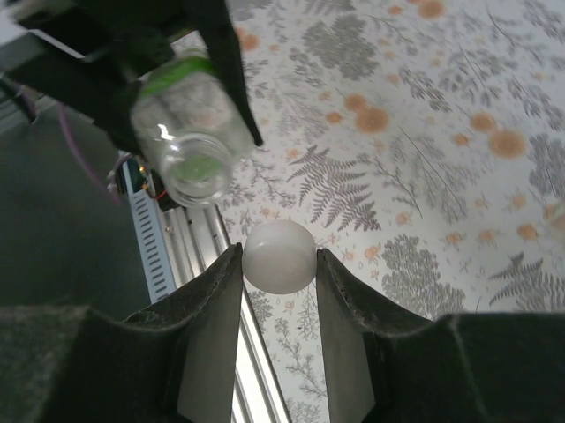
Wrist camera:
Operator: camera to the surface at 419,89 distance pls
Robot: 49.6 centimeters
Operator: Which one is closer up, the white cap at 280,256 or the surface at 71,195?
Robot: the white cap at 280,256
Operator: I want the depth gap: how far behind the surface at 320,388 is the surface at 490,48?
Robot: 10.4 centimeters
